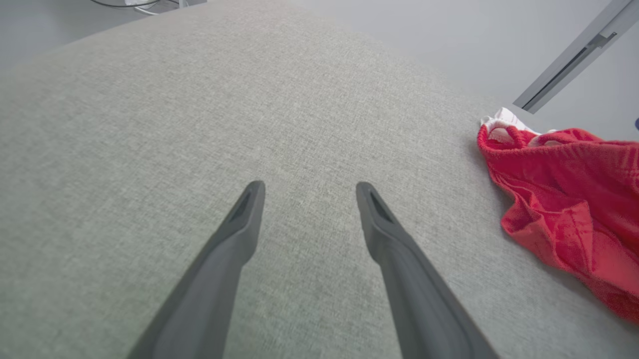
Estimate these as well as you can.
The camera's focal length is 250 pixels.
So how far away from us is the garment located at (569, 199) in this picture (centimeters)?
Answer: 15.6 cm, roughly.
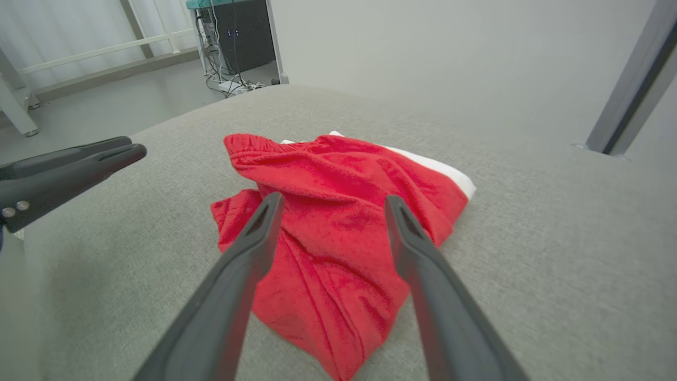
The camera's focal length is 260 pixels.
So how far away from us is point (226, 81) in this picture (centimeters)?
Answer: 169.8 cm, roughly.
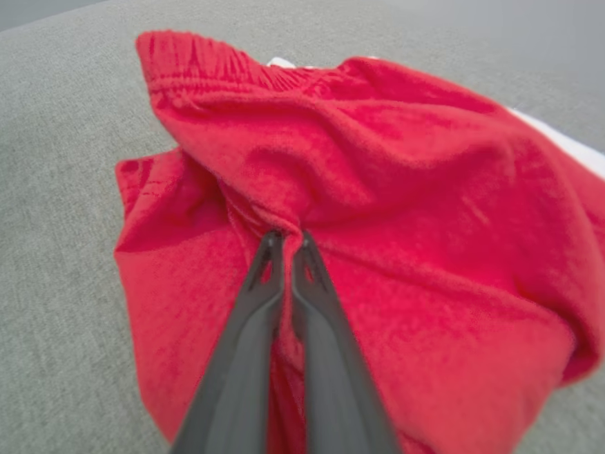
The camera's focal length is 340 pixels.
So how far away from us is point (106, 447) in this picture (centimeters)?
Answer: 9.2 cm, roughly.
